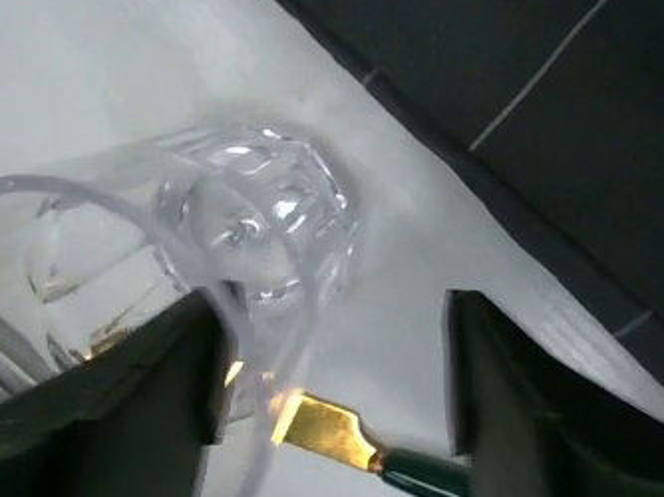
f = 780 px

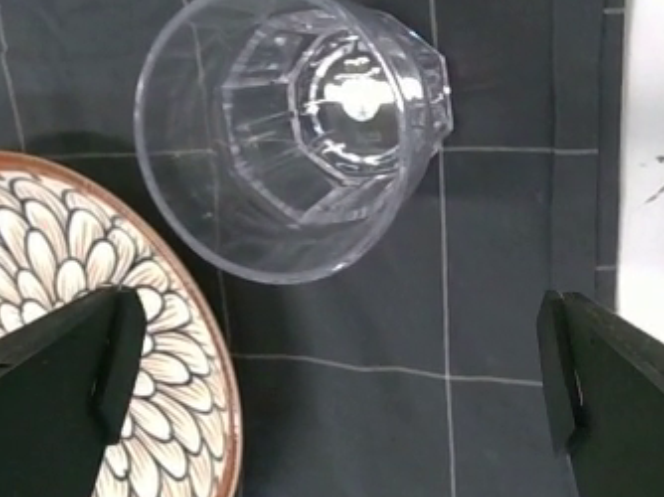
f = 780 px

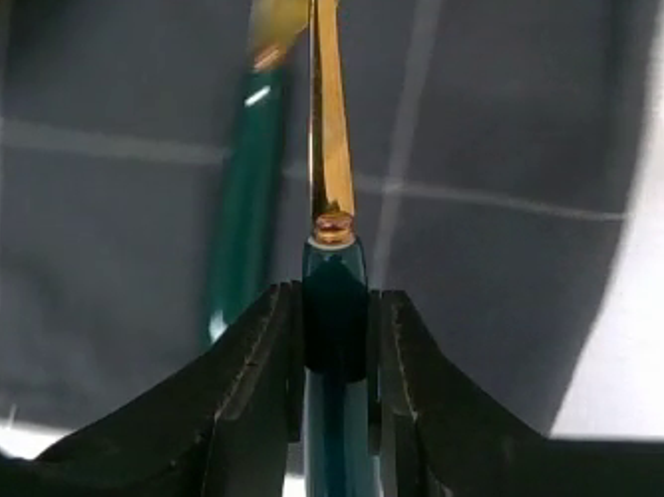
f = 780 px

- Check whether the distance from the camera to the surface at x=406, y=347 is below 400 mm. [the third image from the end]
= Yes
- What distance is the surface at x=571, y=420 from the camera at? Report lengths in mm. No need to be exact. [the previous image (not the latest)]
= 134
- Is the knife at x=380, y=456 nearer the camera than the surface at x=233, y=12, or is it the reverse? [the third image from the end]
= surface at x=233, y=12
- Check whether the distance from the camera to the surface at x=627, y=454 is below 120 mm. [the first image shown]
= Yes
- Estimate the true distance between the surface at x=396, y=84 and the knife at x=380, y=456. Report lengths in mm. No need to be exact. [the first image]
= 117
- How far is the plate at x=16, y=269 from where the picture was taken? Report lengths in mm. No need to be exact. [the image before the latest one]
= 369
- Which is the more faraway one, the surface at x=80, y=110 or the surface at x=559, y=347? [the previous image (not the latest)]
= surface at x=80, y=110
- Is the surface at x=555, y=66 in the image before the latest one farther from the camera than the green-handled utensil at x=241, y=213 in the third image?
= Yes
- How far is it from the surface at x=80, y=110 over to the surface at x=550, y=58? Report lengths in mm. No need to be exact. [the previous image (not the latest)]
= 198
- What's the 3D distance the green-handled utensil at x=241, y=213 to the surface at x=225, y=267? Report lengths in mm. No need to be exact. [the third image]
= 15
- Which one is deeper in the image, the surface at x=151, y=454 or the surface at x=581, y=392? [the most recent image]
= surface at x=581, y=392
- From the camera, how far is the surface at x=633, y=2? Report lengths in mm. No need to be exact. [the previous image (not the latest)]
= 246
